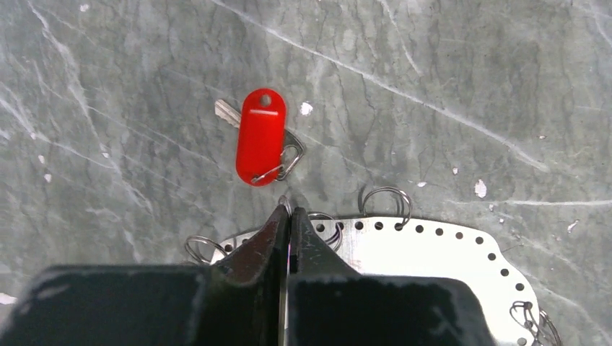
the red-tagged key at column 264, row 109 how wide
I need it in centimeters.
approximately 2.2 cm

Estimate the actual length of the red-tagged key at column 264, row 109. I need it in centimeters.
approximately 4.9 cm

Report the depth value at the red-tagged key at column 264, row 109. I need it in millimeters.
approximately 156 mm

